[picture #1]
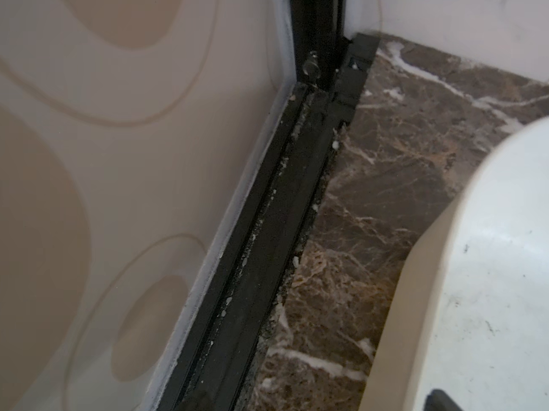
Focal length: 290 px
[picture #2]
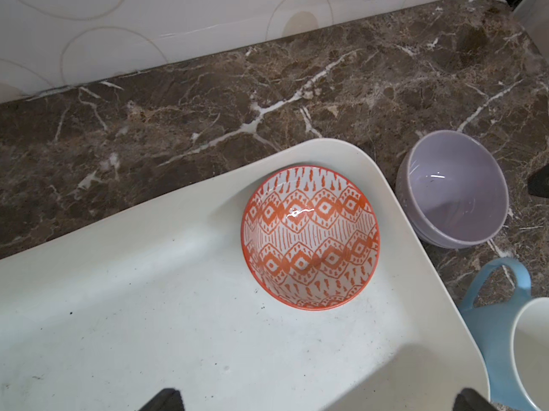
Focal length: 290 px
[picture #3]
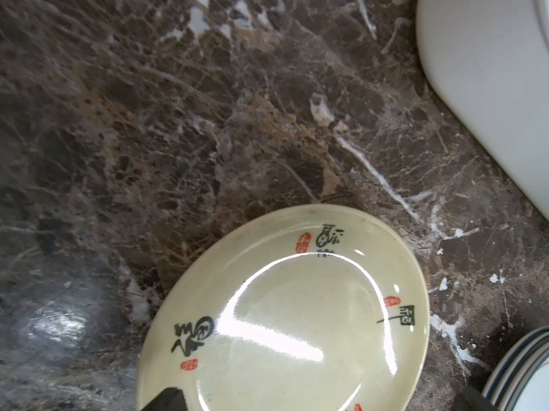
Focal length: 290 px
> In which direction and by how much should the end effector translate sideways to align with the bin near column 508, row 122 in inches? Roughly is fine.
Lining my fingers up with the bin near column 508, row 122 takes a sideways move of 5 inches right.
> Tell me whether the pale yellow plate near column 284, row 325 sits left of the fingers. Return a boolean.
True
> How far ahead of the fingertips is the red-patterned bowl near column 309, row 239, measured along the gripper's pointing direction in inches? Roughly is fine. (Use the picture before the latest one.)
Measured along the approach axis, the fingertips are short of the red-patterned bowl near column 309, row 239 by 7 inches.
